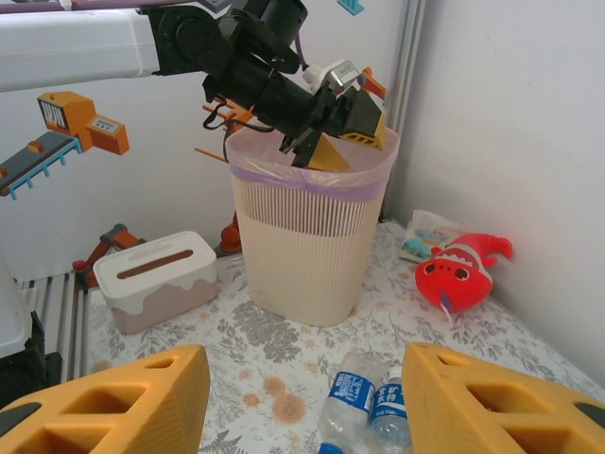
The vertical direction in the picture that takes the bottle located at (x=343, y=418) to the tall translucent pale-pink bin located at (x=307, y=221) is up.
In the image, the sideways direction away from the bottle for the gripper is left.
